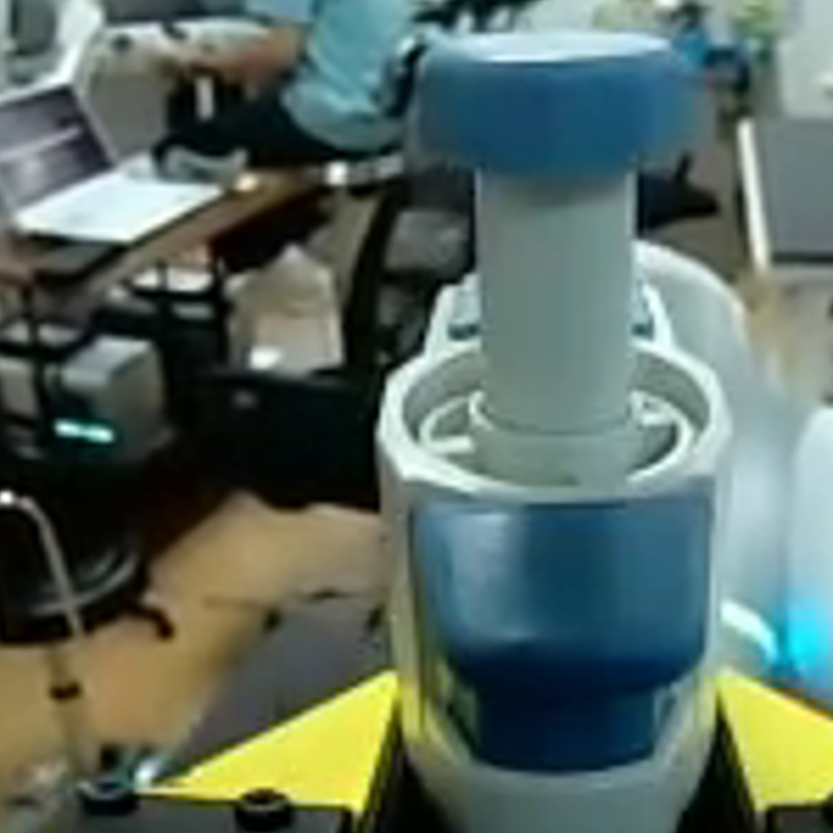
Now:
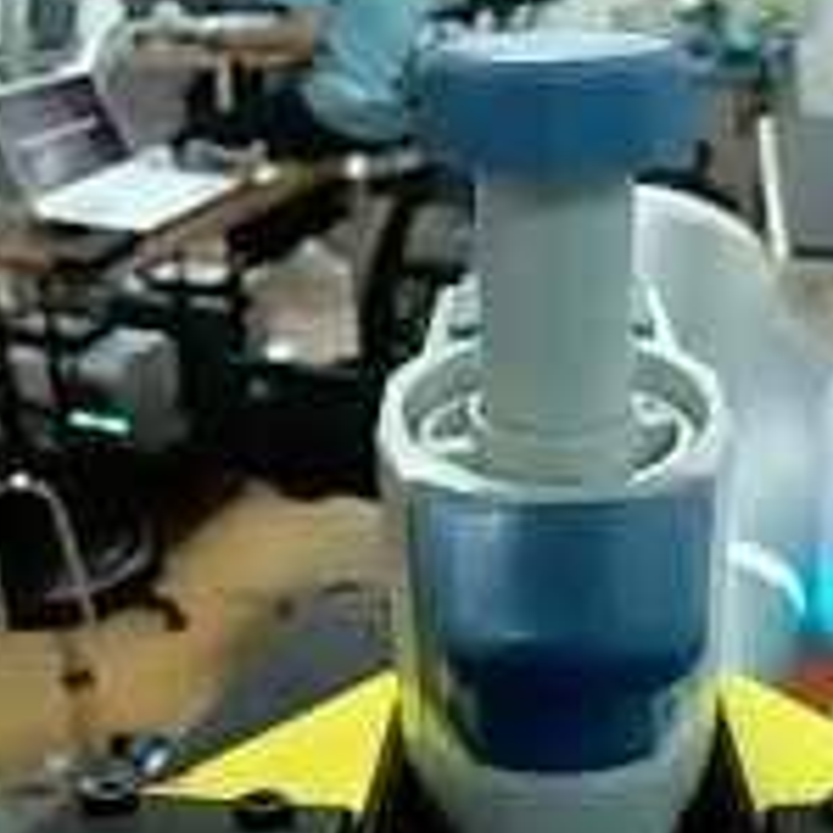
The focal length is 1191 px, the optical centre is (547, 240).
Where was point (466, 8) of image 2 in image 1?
[446, 11]
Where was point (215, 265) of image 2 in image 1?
[198, 273]
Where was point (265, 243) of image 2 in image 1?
[247, 251]
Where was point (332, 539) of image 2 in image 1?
[317, 548]
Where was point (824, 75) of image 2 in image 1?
[804, 76]
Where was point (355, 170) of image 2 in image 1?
[336, 177]
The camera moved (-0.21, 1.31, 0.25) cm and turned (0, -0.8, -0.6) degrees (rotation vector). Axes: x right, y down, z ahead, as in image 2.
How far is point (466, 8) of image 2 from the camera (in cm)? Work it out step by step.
Same point in image 1: (446, 11)
Lens distortion: small
With the camera's turn undone = (446, 11) rotated by (0, 0.8, 0.6) degrees = (465, 10)
Disparity in y = 10 - 8 = 2 px, too small to triangulate
Depth ≈ 451.8 cm
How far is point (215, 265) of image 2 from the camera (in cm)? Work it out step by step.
Same point in image 1: (198, 273)
Lens distortion: too large to triangulate
Depth ≈ 305.0 cm
